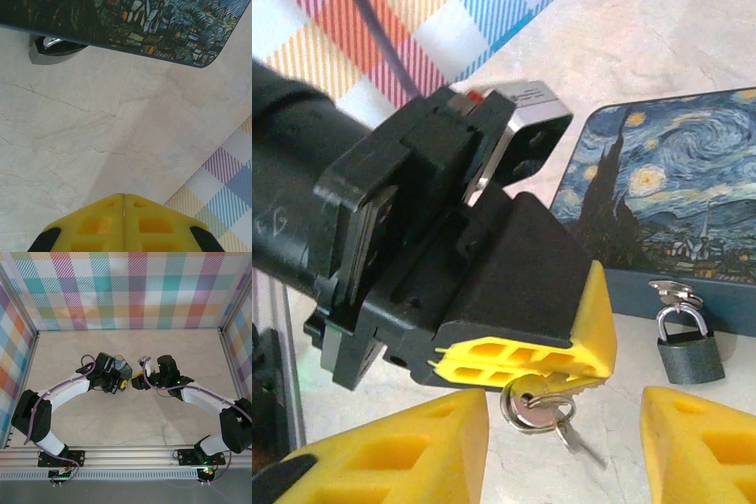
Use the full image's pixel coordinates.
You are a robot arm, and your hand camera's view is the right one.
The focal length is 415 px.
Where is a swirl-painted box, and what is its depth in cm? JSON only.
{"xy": [730, 201], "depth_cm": 20.8}
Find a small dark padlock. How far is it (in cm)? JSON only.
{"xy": [688, 345], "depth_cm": 22.7}
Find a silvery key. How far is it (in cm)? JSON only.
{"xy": [541, 391], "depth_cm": 13.8}
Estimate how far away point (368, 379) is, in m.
0.371
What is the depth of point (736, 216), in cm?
20.2
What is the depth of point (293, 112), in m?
0.116
